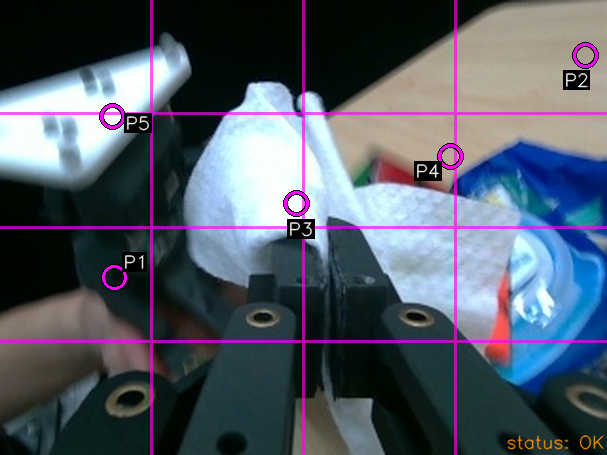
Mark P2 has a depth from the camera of 37.7cm.
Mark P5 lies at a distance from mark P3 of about 6.1cm.
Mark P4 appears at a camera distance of 34.7cm.
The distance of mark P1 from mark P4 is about 28.8cm.
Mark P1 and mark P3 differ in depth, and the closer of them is mark P3.
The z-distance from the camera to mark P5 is 11.6cm.
